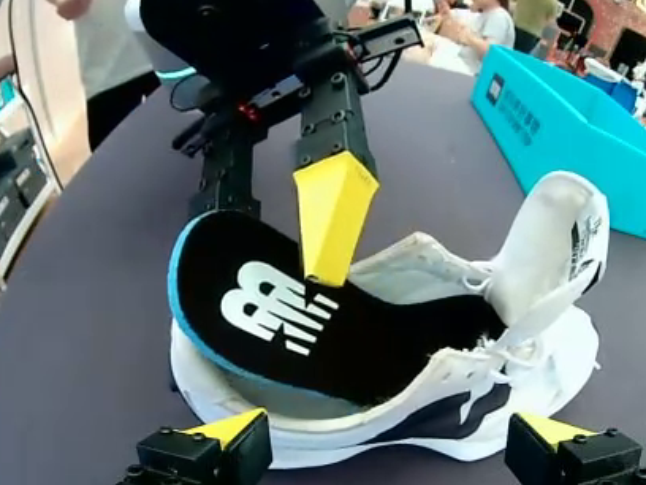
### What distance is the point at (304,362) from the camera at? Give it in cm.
11.4 centimeters.

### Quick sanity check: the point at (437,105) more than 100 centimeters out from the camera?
No.

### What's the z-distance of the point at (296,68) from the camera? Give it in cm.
13.1 centimeters.

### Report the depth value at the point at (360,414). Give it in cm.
12.4 centimeters.

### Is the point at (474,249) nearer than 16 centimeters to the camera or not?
No.

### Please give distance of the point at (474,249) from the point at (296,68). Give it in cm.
25.4 centimeters.

